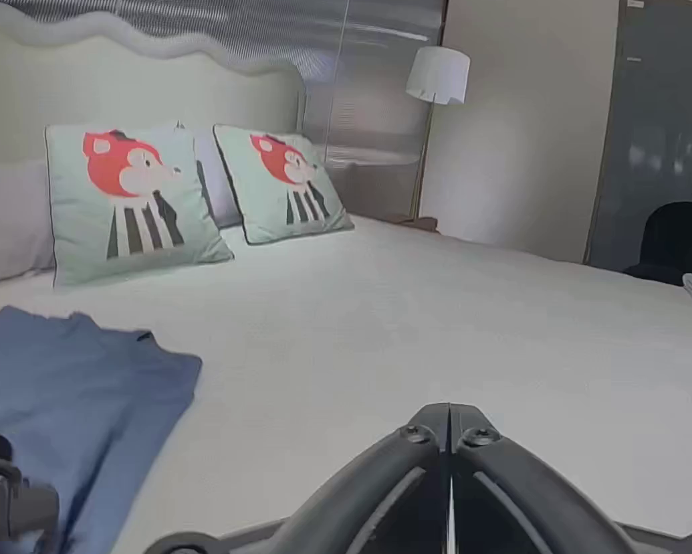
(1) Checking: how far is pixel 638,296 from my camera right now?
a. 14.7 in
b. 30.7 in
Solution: b
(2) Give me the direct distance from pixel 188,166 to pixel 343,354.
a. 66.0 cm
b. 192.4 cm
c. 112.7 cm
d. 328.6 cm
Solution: a
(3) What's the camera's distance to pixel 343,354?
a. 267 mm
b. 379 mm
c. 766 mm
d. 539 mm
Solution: d
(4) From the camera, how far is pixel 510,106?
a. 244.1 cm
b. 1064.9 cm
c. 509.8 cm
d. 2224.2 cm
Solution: a
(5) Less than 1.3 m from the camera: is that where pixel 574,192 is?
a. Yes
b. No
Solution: b
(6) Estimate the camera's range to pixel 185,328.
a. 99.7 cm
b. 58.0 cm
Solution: b
